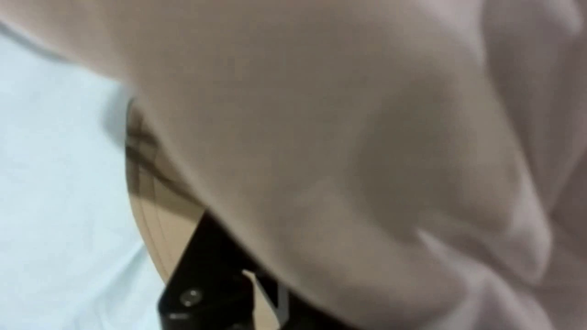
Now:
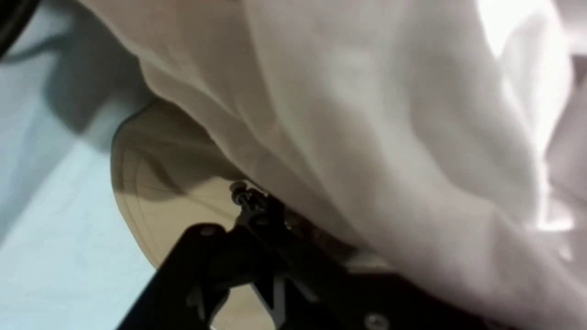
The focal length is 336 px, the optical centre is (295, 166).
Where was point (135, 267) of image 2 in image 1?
[65, 211]
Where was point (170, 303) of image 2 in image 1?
on the gripper
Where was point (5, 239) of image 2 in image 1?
out of view
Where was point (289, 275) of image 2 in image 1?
on the gripper
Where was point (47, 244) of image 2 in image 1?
out of view
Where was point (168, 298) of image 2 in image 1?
on the gripper
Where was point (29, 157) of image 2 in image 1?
out of view
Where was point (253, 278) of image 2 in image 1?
on the gripper
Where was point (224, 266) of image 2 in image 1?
on the gripper
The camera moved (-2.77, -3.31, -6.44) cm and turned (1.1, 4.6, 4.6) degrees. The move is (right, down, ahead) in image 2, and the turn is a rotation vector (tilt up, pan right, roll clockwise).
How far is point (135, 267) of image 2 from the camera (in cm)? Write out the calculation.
Same point in image 1: (65, 211)
Lens distortion: small
Corrected for the turn = (65, 211) rotated by (-1.1, -4.6, -4.6) degrees = (27, 241)
Shift in x = 27 − 135 = -108 px
Pixels from centre = 27 − 295 = -268 px
Depth = (focal length × move right − pixels from centre × move ahead) / shift = (336 × (-2.77) − (-268) × (-6.44)) / (-108) = (-930.72 − 1725.92) / (-108) = -2656.64 / (-108) = 24.6 cm
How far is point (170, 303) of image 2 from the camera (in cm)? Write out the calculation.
Same point in image 1: it moves with the camera, so can't triangulate
Depth by eye ≈ 8.3 cm
